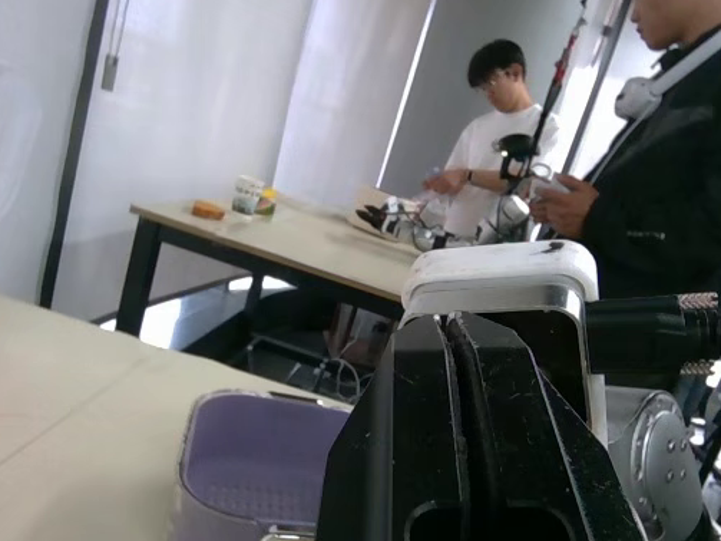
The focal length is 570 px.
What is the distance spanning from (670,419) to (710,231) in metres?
0.752

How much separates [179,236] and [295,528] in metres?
1.083

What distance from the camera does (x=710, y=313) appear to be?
0.111 metres

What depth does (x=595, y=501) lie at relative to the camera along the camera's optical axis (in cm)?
5.7

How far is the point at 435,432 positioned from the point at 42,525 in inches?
15.16

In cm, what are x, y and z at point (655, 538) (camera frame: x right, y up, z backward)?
(12.5, -11.4, -22.7)

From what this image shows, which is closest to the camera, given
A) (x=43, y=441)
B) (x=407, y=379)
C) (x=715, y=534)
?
(x=407, y=379)

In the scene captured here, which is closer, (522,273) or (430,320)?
(430,320)

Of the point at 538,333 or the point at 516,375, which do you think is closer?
the point at 516,375

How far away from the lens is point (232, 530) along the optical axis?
0.300 metres

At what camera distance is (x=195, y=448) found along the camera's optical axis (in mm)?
399

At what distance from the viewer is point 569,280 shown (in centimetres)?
11.9

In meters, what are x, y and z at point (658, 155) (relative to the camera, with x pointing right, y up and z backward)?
(0.482, 0.185, -0.887)

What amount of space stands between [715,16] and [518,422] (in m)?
1.127

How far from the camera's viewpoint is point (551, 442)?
6.1 cm

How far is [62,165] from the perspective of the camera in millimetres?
1204

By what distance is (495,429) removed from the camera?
6.2cm

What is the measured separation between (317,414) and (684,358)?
1.179 ft

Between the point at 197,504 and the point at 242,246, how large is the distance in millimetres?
1019

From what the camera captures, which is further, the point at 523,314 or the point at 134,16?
the point at 134,16

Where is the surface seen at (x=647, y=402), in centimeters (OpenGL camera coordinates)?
(12.1, -5.6, -22.8)

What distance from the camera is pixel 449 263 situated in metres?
0.136

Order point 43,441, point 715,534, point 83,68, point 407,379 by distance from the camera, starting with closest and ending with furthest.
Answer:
point 407,379, point 715,534, point 43,441, point 83,68
